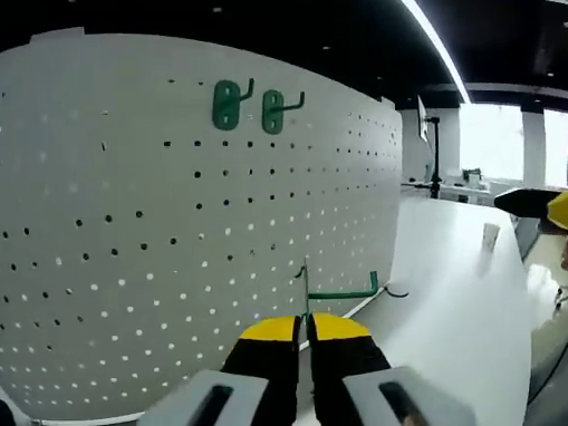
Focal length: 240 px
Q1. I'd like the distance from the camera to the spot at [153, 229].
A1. about 16.5 cm

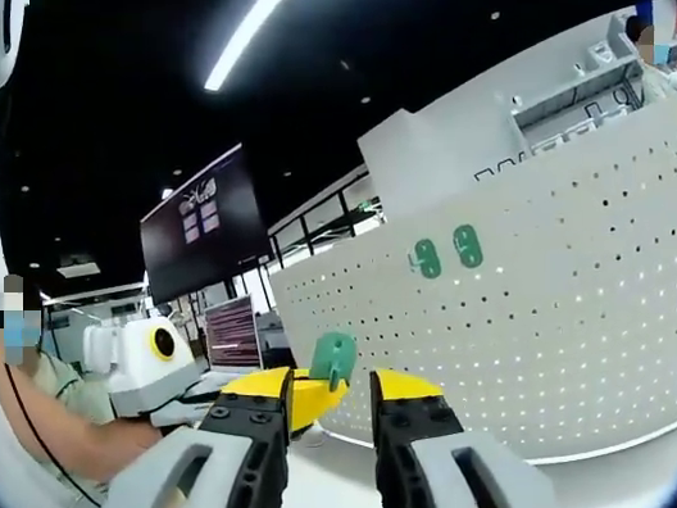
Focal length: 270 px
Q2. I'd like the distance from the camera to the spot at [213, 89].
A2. about 149.0 cm

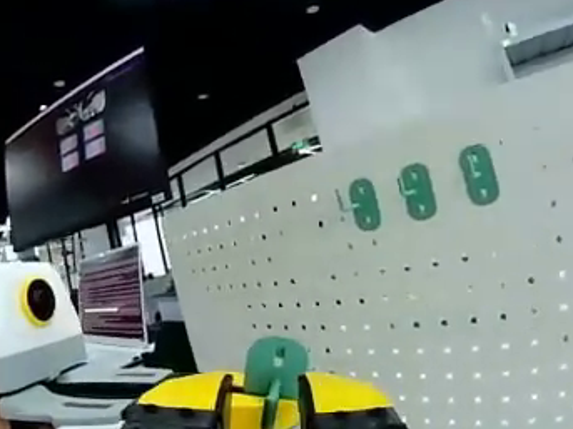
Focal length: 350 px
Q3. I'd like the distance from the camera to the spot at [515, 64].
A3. about 185.3 cm

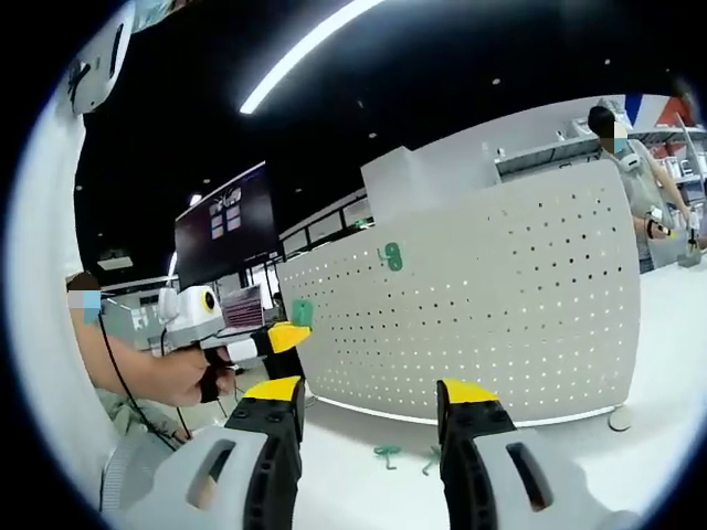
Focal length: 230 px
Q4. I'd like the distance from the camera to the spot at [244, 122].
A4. about 183.4 cm

